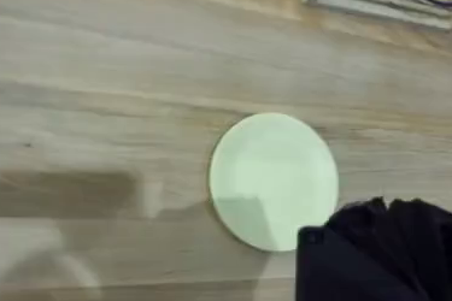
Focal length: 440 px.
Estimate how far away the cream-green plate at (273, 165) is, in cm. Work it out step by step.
True span ≈ 11.1 cm
Edges: (224, 222), (320, 137)
Span in the image = √((320 − 224)² + (222 − 137)²) = 128 px
Depth = focal length × true span ÷ span in the image = 440 × 11.1 ÷ 128 = 38.2 cm
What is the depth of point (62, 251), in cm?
29.2
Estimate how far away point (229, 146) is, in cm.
35.1
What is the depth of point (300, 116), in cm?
38.8
